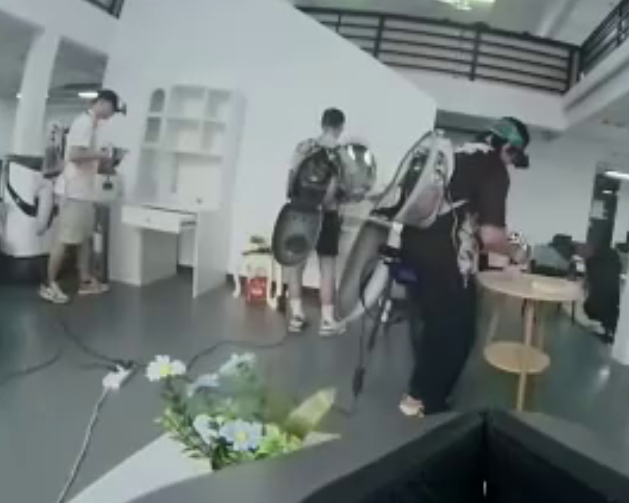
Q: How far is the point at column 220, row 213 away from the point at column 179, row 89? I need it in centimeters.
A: 146cm
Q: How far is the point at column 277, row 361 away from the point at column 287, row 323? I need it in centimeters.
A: 69cm
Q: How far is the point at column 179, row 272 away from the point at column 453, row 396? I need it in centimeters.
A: 364cm
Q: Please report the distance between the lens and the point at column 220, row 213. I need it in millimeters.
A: 4036mm
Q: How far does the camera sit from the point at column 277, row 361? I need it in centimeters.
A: 254cm
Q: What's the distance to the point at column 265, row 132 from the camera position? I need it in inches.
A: 156in
